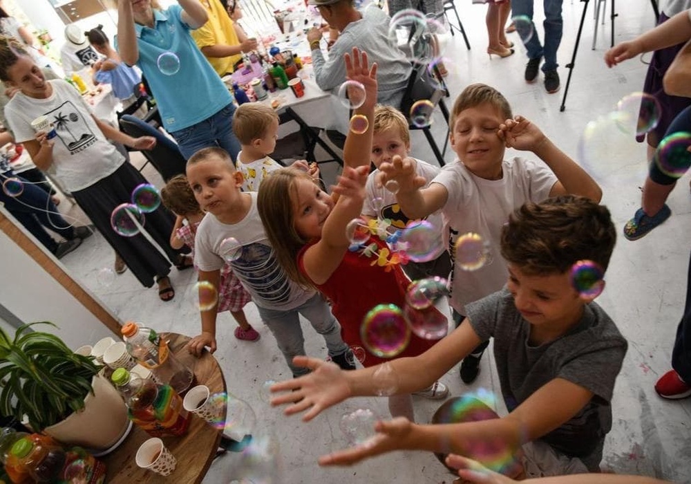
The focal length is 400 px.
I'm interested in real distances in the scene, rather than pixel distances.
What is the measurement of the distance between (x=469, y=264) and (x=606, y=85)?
3037 millimetres

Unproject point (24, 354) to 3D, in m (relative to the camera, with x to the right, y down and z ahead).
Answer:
(-0.90, 0.31, 1.12)

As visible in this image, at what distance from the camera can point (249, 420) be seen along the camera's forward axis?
2.07 metres

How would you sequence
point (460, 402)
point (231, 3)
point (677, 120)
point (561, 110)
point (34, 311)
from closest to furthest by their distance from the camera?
1. point (460, 402)
2. point (677, 120)
3. point (34, 311)
4. point (561, 110)
5. point (231, 3)

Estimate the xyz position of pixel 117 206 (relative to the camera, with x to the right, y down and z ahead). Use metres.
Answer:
(-1.58, -0.25, 2.76)

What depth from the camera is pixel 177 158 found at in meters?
3.03

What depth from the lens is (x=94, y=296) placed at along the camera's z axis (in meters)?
2.49

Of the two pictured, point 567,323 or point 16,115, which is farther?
point 16,115

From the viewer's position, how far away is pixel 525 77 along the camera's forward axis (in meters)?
3.85

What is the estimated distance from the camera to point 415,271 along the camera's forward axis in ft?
6.86

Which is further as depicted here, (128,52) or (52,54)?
(52,54)

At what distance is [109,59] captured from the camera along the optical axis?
383cm

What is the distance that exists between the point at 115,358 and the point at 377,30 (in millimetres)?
2320

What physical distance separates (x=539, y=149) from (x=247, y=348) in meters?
1.99

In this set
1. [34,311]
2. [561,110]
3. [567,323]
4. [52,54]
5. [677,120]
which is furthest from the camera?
[52,54]

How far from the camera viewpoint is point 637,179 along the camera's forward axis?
256 cm

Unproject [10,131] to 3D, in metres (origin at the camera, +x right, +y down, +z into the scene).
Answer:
(-2.00, -0.66, 2.38)

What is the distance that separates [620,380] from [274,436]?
1601 millimetres

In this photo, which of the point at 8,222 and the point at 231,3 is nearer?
the point at 8,222

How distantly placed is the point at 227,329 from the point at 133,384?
4.86ft

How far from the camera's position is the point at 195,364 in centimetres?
147

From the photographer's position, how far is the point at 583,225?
93 centimetres

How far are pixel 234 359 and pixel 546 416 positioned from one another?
1.97 meters
